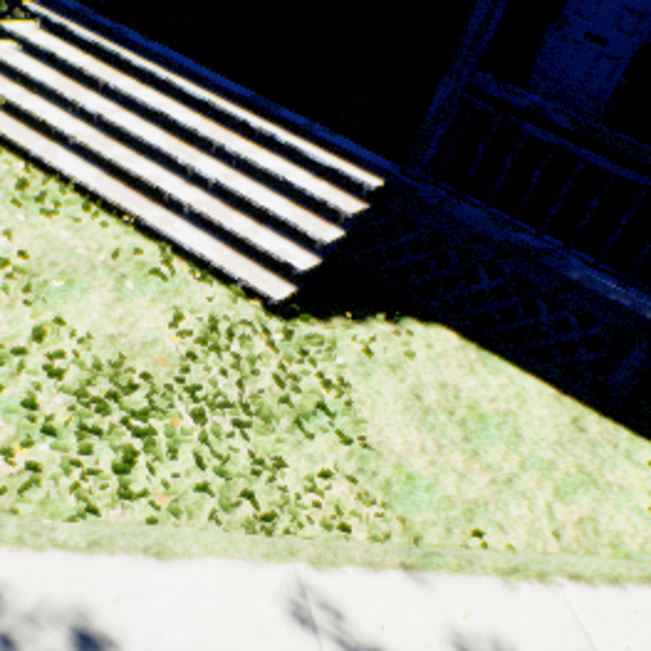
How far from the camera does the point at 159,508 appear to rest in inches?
178

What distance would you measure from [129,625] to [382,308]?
448 cm

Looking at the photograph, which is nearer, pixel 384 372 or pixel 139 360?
pixel 139 360

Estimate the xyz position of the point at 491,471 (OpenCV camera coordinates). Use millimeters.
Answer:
(1200, 1127, 6127)

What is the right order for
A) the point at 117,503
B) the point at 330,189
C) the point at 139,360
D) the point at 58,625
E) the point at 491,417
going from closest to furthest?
the point at 58,625, the point at 117,503, the point at 139,360, the point at 491,417, the point at 330,189

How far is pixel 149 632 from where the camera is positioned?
3718 millimetres

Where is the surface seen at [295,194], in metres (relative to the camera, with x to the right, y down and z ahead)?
(-0.41, -1.46, 9.37)

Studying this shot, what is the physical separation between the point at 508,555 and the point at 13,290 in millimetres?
4042

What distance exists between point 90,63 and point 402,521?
588 cm

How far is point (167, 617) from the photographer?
3.83 meters

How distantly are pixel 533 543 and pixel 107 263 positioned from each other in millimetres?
4019

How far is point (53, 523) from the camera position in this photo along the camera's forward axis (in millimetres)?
4080

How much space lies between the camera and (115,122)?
7.80m

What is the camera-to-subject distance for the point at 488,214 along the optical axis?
7.48 meters

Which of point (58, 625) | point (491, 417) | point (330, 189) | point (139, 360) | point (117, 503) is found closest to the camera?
point (58, 625)

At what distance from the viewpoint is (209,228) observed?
789 cm

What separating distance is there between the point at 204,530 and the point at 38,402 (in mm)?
1441

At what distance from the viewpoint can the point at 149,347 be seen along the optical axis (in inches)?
232

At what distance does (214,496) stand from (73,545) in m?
1.05

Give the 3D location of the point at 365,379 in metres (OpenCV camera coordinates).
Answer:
(0.28, 0.47, 6.58)

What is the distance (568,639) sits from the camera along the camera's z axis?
4780mm

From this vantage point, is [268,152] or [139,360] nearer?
[139,360]

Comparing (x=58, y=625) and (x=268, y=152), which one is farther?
(x=268, y=152)
